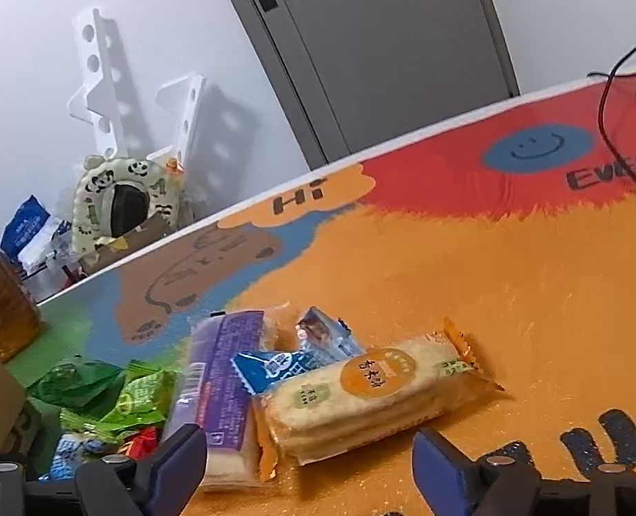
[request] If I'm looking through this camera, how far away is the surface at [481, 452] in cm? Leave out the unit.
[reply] 18.2
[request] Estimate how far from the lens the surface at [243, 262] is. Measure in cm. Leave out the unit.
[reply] 40.8
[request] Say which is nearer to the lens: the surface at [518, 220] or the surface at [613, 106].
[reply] surface at [518, 220]
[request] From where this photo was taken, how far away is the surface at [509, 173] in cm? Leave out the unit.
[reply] 36.1
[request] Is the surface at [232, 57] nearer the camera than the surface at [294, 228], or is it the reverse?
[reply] surface at [294, 228]
